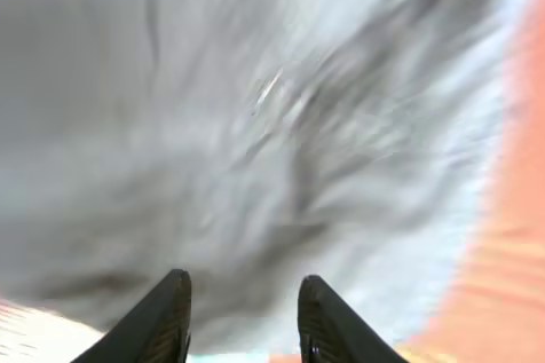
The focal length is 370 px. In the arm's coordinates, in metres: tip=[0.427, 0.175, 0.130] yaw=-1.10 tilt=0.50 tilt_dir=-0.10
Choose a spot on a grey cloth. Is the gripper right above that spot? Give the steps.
Grey cloth: pixel (212, 112)
Where the gripper would land: (182, 203)
Error right in the image ≈ 0.018 m
Error up in the image ≈ 0.056 m
Image right, in the arm's axes = (cos(yaw), sin(yaw)) = (cos(-1.10), sin(-1.10)) = (0.454, -0.891)
Image up, in the arm's axes = (-sin(yaw), cos(yaw)) = (0.891, 0.454)
Move = error right · image right + error up · image up = 0.018 · (0.454, -0.891) + 0.056 · (0.891, 0.454) = (0.058, 0.009) m
New position = tip + move = (0.427, 0.175) + (0.058, 0.009) = (0.485, 0.184) m
Distance to move = √(0.058² + 0.009²) = 0.059 m
Lined up (within 0.02 m)? 0.059 ≥ 0.02, so no
